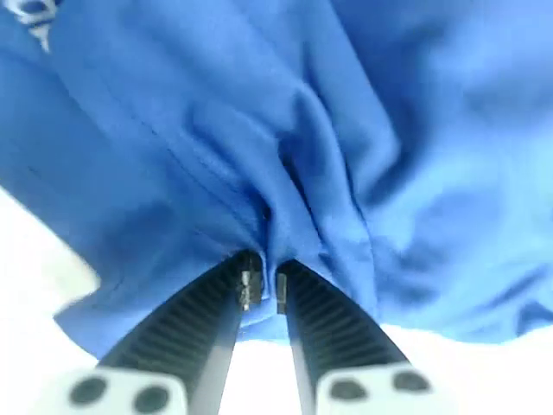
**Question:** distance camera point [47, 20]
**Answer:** Roughly 12.8 centimeters.

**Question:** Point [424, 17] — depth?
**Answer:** Roughly 11.9 centimeters.

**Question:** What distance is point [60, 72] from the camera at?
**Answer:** Roughly 13.4 centimeters.

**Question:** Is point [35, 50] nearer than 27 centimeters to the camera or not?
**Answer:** Yes.

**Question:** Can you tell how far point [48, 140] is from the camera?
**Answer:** Roughly 14.6 centimeters.

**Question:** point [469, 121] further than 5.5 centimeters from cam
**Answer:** Yes.

